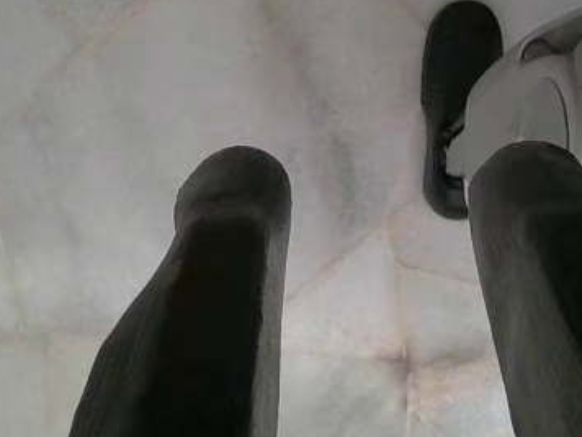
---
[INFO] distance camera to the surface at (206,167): 9.5 centimeters
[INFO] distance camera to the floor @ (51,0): 59.8 centimeters
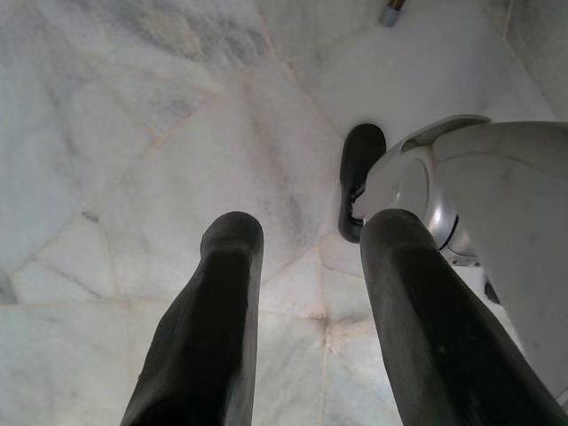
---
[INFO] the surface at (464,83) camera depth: 56.9 centimeters
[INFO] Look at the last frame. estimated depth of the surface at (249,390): 7.1 centimeters
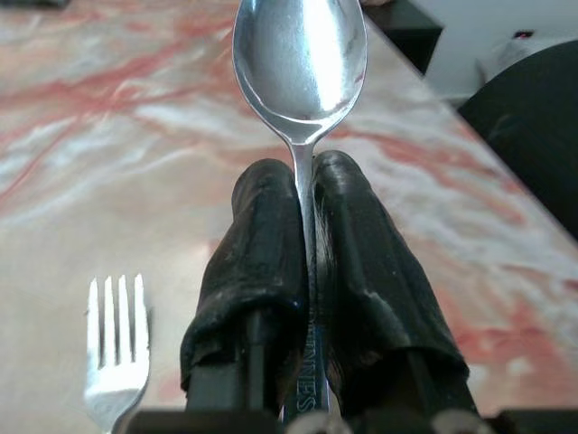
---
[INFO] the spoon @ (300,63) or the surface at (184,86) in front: the spoon @ (300,63)
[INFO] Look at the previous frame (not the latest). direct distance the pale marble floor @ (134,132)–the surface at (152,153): 4.4 centimeters
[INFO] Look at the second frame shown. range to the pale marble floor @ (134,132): 59.9 centimeters
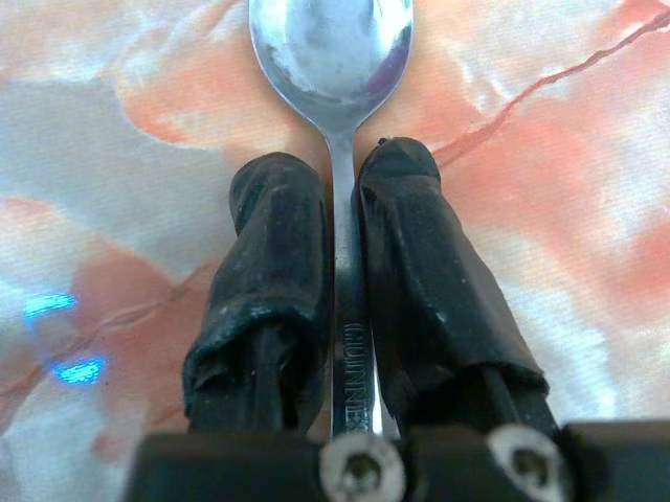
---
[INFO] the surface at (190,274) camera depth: 9.2 centimeters
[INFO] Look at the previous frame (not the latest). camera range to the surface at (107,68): 30.7 centimeters
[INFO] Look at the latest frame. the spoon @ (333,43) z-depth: 9.9 centimeters
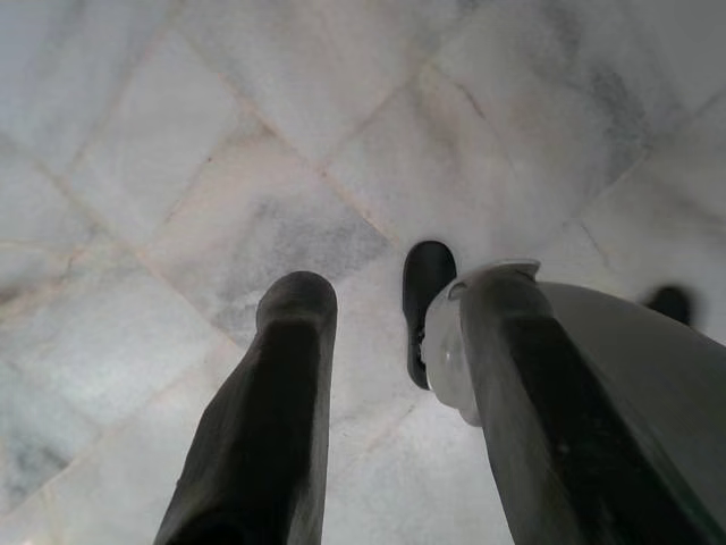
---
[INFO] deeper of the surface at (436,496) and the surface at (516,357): the surface at (436,496)
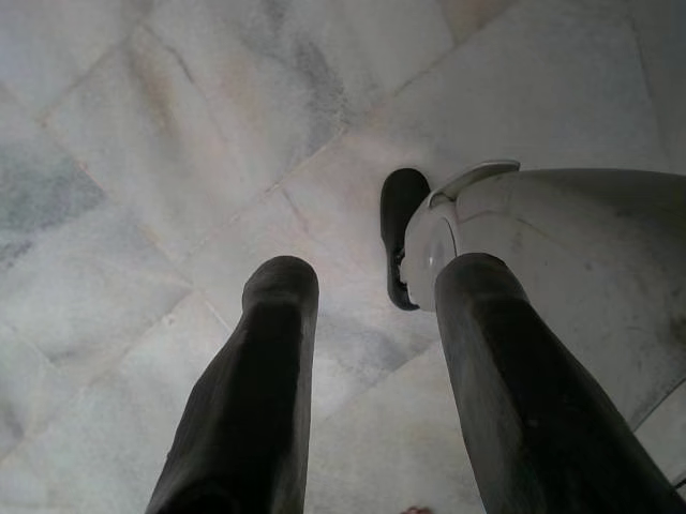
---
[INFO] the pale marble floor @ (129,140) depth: 57.9 centimeters
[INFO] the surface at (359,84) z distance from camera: 56.3 centimeters
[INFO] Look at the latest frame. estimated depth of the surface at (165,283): 61.0 centimeters
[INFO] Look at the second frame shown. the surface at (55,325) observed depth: 66.7 centimeters
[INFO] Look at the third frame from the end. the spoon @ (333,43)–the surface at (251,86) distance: 2.2 centimeters
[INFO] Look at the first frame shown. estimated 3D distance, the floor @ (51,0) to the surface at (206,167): 57.6 centimeters
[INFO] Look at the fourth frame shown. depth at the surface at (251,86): 10.3 centimeters
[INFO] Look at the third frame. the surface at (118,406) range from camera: 13.8 centimeters
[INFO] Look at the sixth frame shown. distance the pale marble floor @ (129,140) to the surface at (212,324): 27.4 centimeters
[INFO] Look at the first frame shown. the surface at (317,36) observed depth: 58.0 centimeters
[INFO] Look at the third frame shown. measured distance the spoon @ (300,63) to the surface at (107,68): 26.7 centimeters
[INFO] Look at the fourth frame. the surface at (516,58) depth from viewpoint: 10.7 centimeters
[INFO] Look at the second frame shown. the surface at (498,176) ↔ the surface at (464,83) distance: 47.9 centimeters
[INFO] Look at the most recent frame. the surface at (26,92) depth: 57.1 centimeters
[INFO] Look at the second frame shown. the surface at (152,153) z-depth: 60.3 centimeters
